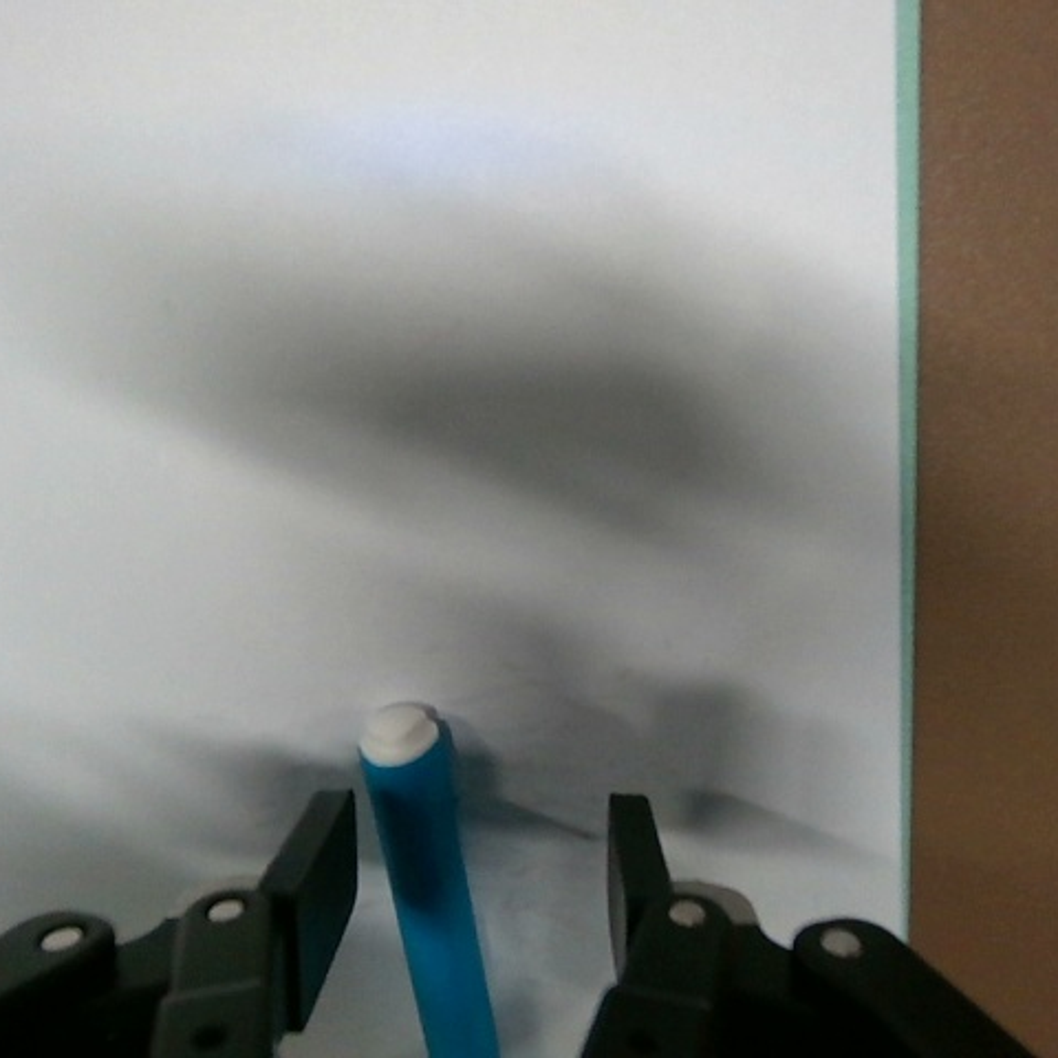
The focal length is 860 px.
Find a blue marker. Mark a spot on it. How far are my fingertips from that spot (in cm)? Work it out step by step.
Where the fingertips would meet: at (487, 843), depth ≈ 16.4 cm
Blue marker: at (408, 750), depth ≈ 15.9 cm
Forward = object depth − fingertip depth = 15.9 − 16.4 = -0.5 cm
Right of the fingertips ≈ -1.4 cm
Down from the fingertips ≈ -1.9 cm
Straight-line distance = √(forward² + right² + down²) = √((-0.5)² + (-1.4)² + (-1.9)²) = 2.4 cm
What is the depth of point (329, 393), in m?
0.153
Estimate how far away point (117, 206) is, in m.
0.145
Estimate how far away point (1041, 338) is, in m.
0.147
